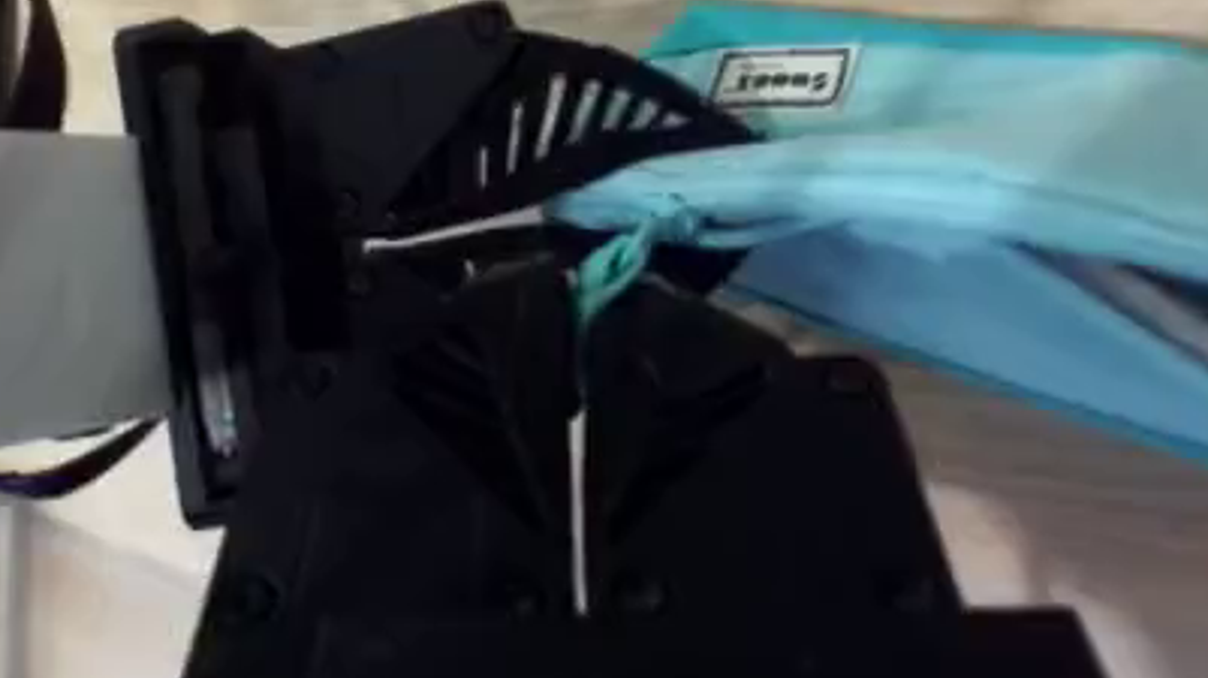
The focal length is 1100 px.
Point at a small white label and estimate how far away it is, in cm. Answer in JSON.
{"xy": [766, 76], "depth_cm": 26.3}
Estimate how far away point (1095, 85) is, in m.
0.23
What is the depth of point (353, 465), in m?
0.13
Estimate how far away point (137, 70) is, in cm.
21.8
